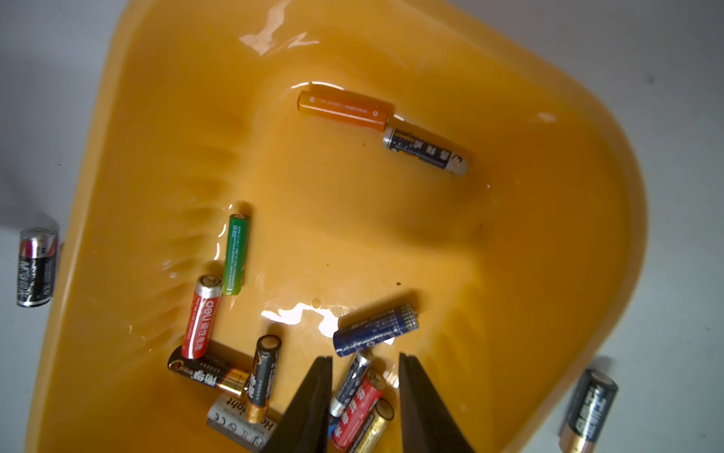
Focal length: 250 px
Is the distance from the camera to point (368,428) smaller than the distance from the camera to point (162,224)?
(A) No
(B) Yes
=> (A) No
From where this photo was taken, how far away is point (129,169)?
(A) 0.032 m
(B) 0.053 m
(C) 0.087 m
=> (C) 0.087 m
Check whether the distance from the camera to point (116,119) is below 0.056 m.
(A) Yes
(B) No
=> (B) No
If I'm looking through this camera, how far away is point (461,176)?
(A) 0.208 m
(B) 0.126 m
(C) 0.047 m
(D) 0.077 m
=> (B) 0.126 m
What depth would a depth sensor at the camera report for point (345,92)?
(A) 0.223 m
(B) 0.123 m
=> (B) 0.123 m
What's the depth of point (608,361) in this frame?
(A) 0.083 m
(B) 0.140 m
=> (B) 0.140 m
